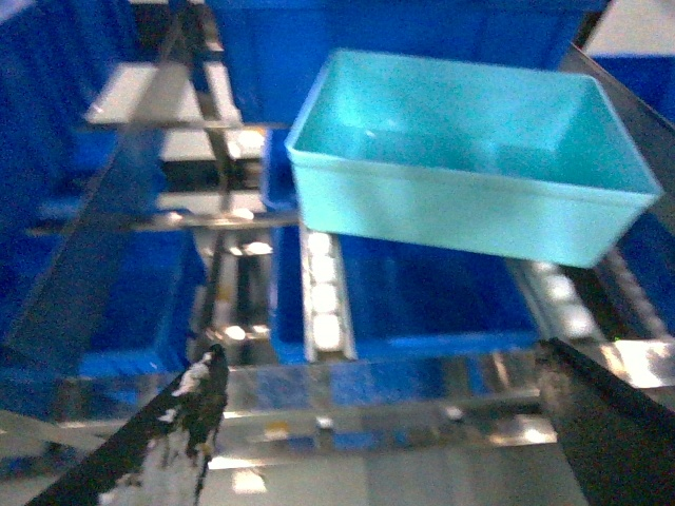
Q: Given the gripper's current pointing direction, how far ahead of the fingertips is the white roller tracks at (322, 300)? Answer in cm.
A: The approach depth from the fingertips to the white roller tracks at (322, 300) is about 24.7 centimeters.
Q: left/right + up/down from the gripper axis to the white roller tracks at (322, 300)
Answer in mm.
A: The in-plane displacement from the gripper axis to the white roller tracks at (322, 300) amounts to 30 millimeters left and 164 millimeters down.
